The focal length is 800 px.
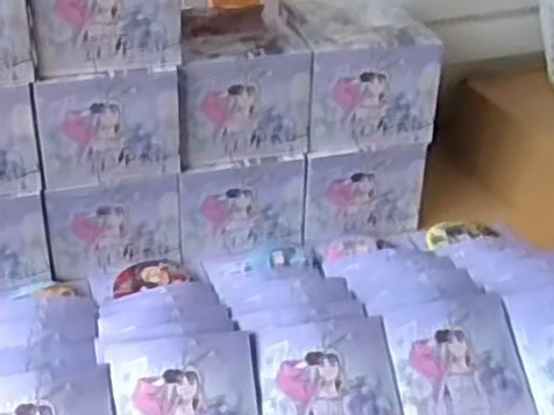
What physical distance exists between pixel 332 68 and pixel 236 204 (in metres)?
0.13

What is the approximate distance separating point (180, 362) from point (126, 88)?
0.20 metres

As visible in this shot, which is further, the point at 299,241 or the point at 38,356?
the point at 299,241

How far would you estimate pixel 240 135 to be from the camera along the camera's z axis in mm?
623

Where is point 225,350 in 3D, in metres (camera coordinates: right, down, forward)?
(-0.033, 0.089, 0.509)

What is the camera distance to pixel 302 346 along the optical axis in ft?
1.71

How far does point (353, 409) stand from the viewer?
0.52m

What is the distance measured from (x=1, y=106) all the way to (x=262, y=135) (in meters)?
0.20

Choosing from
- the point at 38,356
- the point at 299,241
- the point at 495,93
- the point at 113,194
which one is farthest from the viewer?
the point at 495,93

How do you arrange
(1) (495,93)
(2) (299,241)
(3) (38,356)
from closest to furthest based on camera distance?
(3) (38,356) → (2) (299,241) → (1) (495,93)

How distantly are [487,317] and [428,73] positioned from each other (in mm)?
192

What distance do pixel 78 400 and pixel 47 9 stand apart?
254mm

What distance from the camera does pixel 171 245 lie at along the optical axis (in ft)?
2.13

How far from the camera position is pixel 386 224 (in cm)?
70.4

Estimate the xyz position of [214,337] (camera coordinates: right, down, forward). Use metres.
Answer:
(-0.040, 0.081, 0.510)

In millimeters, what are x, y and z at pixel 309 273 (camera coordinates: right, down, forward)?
(23, 50, 630)

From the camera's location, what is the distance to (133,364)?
0.50 m

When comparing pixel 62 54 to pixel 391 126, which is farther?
pixel 391 126

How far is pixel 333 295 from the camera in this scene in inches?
23.05

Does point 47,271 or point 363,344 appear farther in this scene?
point 47,271

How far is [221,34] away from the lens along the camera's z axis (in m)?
0.64

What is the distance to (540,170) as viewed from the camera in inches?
28.90

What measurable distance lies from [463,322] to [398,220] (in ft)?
0.55
